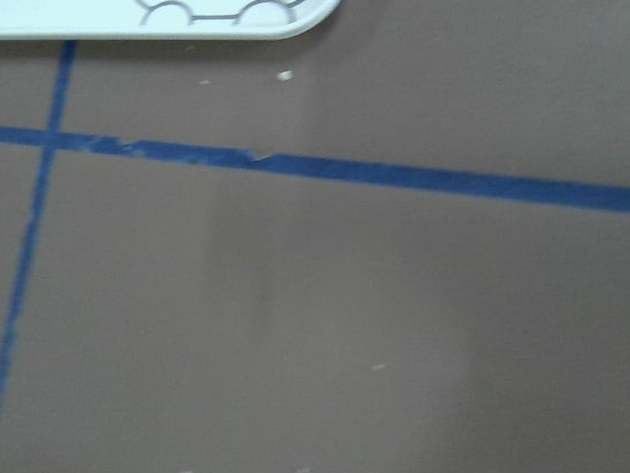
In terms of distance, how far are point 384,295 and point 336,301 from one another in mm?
22

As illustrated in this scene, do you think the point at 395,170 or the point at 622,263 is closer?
the point at 622,263

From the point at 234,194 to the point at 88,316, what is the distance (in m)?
0.105

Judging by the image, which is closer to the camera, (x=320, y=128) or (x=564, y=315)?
(x=564, y=315)

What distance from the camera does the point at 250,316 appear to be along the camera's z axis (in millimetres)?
251

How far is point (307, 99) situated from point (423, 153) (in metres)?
0.062

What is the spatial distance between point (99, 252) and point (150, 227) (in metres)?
0.034

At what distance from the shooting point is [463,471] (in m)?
0.217

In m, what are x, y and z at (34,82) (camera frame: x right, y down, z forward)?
(-0.164, -0.090, 0.305)

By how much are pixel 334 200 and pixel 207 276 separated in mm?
74

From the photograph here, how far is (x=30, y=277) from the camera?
11.63 inches

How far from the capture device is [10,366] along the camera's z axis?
29.5cm

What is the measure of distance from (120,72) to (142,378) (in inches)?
6.45

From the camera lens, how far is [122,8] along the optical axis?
0.935ft

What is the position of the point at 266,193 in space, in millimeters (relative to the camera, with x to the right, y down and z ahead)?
(-24, -21, 253)

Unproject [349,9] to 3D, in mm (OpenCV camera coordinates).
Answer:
(16, -107, 246)

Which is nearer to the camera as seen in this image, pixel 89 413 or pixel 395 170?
pixel 395 170

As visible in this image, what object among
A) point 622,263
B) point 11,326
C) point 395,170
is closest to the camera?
point 622,263

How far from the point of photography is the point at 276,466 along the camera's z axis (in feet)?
0.795

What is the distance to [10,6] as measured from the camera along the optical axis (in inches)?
12.31

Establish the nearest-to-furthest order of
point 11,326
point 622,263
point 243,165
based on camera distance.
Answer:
point 622,263
point 243,165
point 11,326

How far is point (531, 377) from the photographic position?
0.211 m

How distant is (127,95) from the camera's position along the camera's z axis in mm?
283
